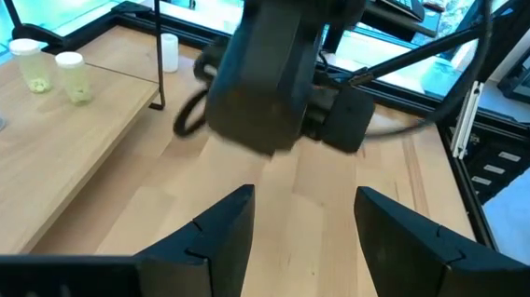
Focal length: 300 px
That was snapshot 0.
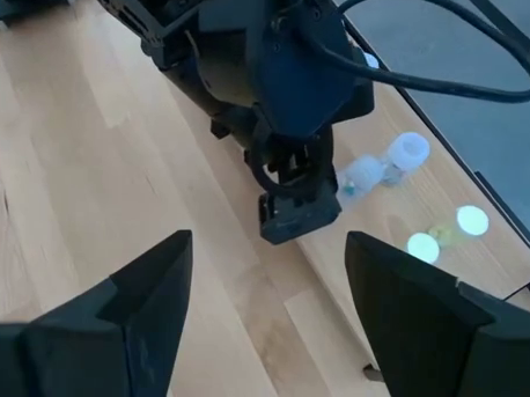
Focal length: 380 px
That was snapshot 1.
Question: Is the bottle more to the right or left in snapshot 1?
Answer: right

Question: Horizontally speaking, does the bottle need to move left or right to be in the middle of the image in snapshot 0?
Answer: right

